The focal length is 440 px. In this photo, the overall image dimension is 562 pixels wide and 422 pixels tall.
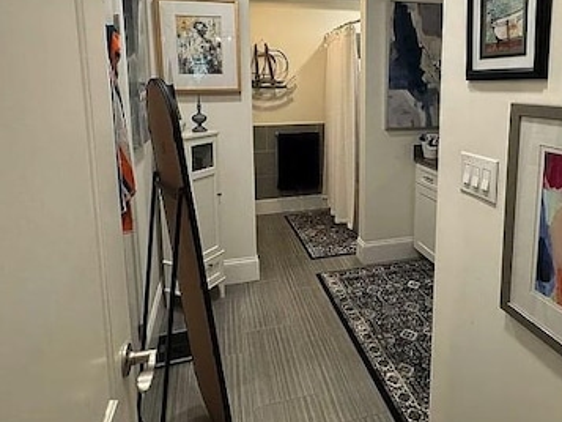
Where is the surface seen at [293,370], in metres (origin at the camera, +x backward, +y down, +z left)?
(-2.41, 0.81, -0.08)

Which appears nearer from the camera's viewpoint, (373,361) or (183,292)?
(183,292)

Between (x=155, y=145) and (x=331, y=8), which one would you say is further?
(x=331, y=8)

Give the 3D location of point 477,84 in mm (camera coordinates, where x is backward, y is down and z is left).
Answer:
(-1213, -371, -578)

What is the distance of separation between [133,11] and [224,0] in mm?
825

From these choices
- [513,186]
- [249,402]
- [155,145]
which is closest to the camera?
[513,186]

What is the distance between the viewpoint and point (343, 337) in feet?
8.71

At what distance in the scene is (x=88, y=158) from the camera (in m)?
0.80

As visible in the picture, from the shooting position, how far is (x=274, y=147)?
5.13 meters

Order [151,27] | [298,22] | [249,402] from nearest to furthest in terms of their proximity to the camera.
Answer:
1. [249,402]
2. [151,27]
3. [298,22]

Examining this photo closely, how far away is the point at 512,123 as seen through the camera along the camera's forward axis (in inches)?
41.5

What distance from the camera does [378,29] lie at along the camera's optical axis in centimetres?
316

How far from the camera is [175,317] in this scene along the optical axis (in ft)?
10.2

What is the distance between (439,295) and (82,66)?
51.8 inches

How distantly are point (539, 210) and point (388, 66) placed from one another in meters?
2.48

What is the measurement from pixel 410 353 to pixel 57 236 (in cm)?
218

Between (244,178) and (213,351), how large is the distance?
5.32 feet

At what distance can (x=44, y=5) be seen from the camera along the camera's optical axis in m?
0.61

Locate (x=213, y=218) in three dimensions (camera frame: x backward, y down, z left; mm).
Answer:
(-3070, 31, 436)

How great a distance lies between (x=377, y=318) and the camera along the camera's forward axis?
110 inches

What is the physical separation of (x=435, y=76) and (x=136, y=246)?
251 cm

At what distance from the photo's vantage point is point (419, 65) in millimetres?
3269

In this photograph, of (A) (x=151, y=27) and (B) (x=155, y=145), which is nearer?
(B) (x=155, y=145)
